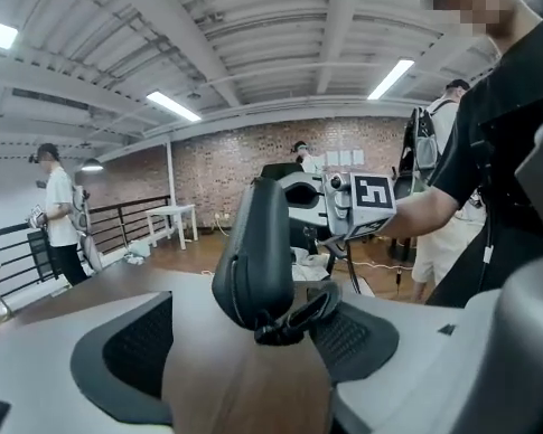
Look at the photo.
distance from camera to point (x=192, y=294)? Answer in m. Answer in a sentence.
The depth is 0.55 m.
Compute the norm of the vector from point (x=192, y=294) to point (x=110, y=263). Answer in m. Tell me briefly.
Close to 2.70 m.
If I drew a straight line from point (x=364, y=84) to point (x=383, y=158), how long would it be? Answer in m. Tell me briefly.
Somewhere around 1.61 m.
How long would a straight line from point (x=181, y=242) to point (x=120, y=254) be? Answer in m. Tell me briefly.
roughly 1.15 m
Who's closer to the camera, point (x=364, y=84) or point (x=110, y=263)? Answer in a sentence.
It's point (x=110, y=263).
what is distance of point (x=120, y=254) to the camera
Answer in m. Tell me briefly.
2.20 m from the camera.
